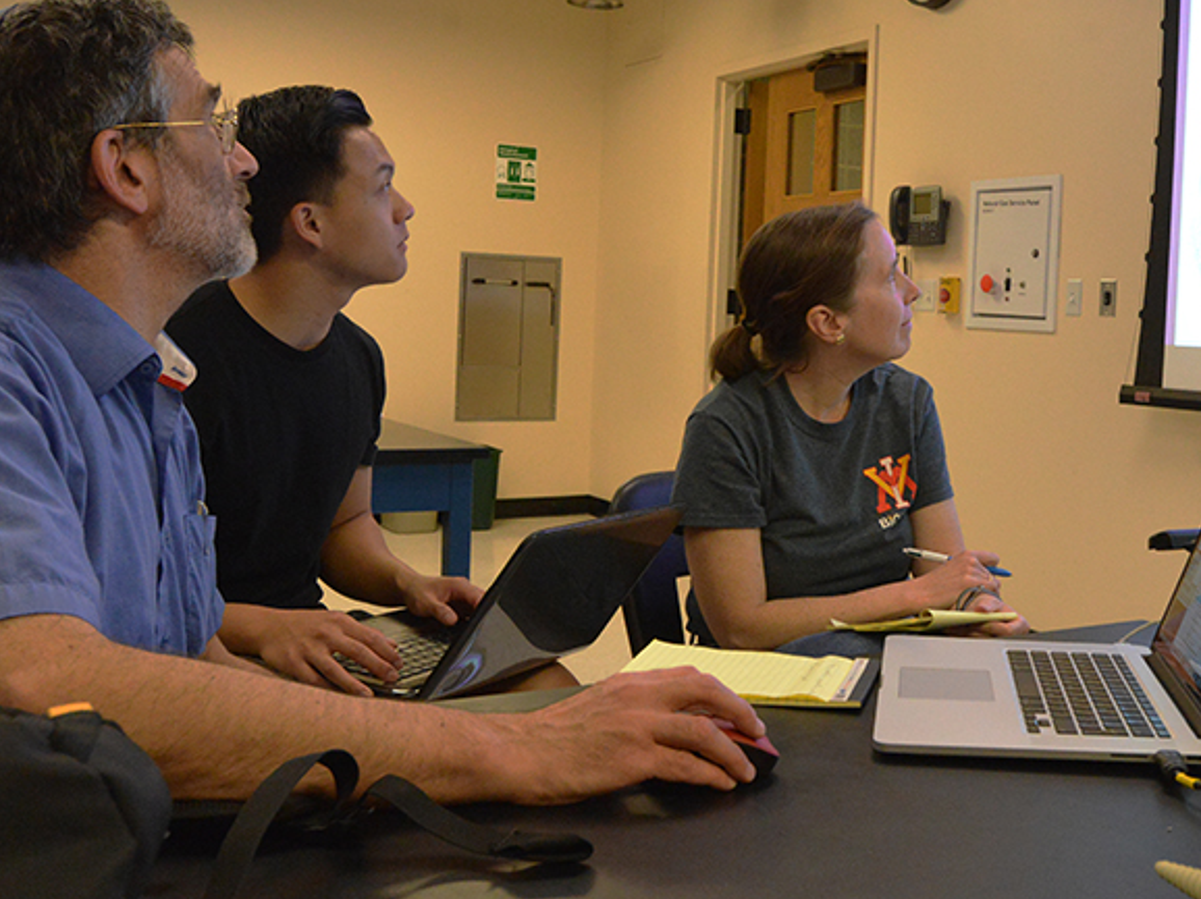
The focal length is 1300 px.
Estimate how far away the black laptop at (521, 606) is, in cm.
123.3
